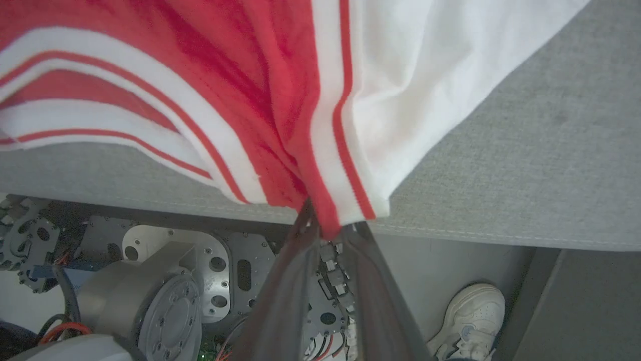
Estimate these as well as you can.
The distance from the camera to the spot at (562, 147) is 0.118 m.
